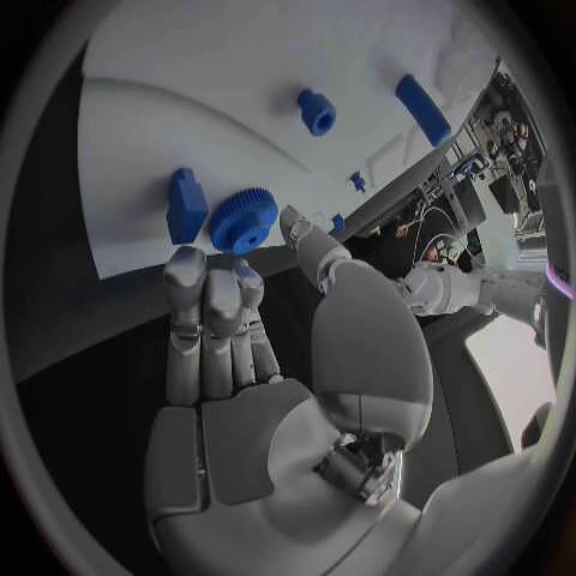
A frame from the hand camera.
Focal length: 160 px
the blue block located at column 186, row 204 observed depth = 58 mm
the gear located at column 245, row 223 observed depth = 107 mm
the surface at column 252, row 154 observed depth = 80 mm
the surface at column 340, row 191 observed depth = 194 mm
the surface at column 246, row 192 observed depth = 103 mm
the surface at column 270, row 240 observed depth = 225 mm
